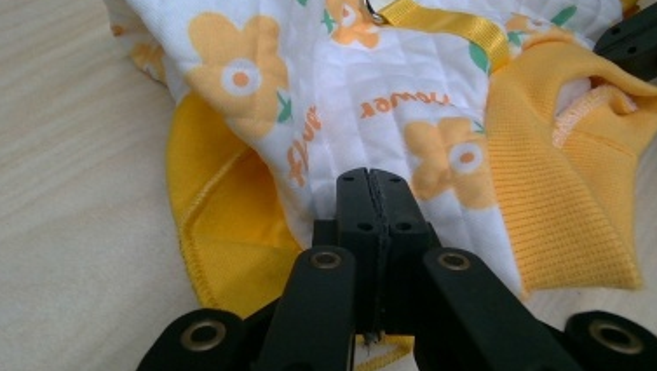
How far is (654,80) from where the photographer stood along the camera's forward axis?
18.9 centimetres

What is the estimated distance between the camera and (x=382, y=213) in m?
0.084

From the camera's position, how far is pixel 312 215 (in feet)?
0.307

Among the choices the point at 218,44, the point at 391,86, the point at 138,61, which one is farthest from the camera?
the point at 138,61

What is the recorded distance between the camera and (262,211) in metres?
0.098

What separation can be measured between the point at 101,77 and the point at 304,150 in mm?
84

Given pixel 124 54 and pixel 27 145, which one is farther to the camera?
pixel 124 54

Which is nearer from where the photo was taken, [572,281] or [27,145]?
[572,281]

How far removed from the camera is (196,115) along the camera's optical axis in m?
0.097

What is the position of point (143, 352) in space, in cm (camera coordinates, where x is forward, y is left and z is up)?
(9.7, 4.7, -4.3)

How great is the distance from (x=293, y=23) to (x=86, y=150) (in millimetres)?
75

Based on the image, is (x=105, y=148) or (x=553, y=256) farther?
(x=105, y=148)

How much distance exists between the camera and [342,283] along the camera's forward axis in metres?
0.064

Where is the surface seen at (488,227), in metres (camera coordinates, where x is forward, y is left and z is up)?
(0.087, -0.037, -0.010)

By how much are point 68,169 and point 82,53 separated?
0.152 feet

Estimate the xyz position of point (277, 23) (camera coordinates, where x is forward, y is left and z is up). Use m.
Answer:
(0.089, 0.012, 0.038)

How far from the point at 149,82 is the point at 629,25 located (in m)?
0.188

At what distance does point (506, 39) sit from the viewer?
126 millimetres

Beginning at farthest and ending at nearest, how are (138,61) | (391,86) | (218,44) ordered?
(138,61) → (391,86) → (218,44)

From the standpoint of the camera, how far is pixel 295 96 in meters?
0.093

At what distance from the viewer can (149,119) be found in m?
0.126

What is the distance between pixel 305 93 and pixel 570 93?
0.087 m

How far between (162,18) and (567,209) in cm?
9.9
